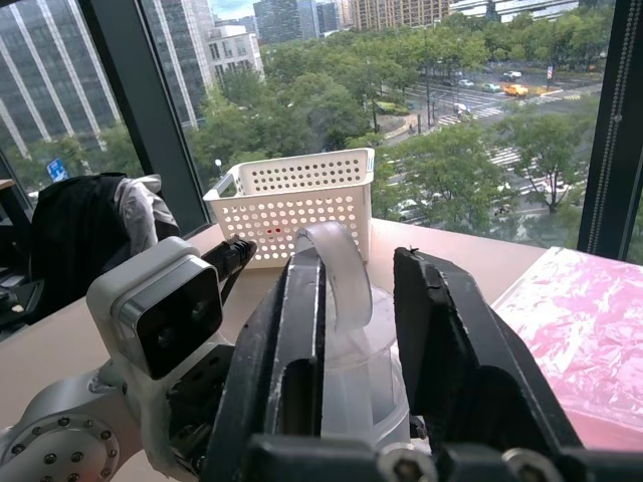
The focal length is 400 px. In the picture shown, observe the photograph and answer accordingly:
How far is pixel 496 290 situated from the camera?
449 millimetres

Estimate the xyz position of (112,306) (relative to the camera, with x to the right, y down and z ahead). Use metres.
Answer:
(-0.077, 0.024, 0.148)

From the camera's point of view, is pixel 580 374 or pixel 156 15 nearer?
pixel 580 374

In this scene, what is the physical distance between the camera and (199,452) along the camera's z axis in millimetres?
155

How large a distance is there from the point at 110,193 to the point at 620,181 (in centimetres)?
100.6

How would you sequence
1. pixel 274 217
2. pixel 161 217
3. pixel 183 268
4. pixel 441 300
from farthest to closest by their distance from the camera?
pixel 161 217 > pixel 274 217 > pixel 183 268 > pixel 441 300

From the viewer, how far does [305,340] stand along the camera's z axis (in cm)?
6.5

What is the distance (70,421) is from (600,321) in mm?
409

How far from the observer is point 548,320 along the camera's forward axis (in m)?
0.372

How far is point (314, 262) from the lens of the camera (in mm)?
86

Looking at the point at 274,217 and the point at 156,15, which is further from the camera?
the point at 156,15

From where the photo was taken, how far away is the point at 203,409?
16.5 centimetres

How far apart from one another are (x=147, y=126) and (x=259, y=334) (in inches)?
44.04

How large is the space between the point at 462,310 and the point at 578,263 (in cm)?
43.6

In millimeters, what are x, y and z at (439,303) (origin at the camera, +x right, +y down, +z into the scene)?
(21, 11, 71)

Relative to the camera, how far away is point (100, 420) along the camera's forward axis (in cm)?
20.9

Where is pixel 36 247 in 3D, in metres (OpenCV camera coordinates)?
(-0.624, 0.011, 0.875)

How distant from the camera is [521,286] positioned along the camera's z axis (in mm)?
416

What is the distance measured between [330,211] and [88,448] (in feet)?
1.295

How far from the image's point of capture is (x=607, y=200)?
2.331ft

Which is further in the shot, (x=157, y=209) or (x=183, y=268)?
(x=157, y=209)

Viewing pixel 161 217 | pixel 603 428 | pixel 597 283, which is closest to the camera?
pixel 603 428

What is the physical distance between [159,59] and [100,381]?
40.41 inches
